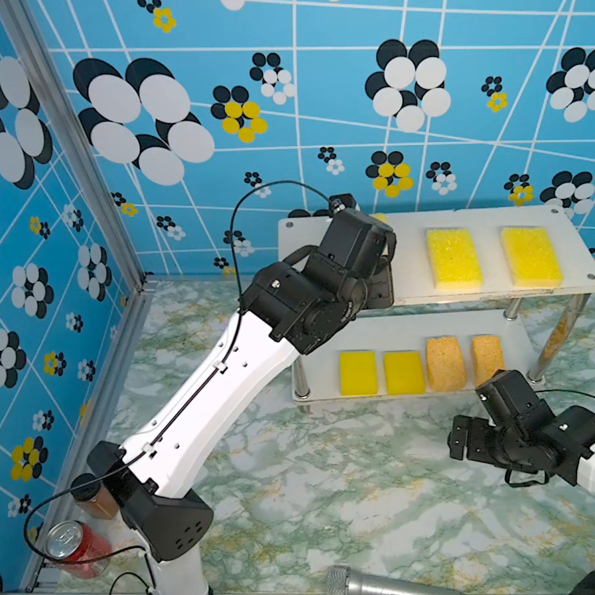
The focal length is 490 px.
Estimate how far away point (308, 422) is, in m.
0.979
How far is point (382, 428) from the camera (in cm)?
97.4
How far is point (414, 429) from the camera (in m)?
0.972
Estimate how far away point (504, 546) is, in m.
0.829
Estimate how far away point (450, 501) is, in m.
0.880
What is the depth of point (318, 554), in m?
0.826
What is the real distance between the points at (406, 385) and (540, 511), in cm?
32.2
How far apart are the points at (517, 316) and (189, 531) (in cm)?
81.8
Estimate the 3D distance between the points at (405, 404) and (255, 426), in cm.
30.9
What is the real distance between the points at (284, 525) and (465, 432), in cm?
35.9
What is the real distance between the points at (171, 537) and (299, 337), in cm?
22.4
